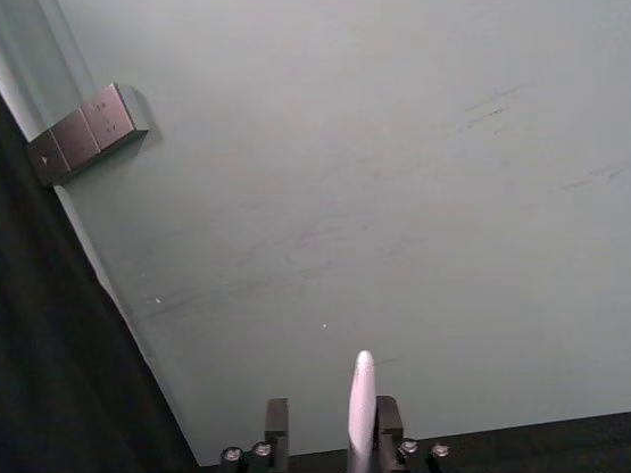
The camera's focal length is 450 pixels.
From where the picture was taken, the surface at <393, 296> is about 735 mm away.
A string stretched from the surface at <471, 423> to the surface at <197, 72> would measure 745 mm.
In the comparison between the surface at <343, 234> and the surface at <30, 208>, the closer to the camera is the surface at <343, 234>.
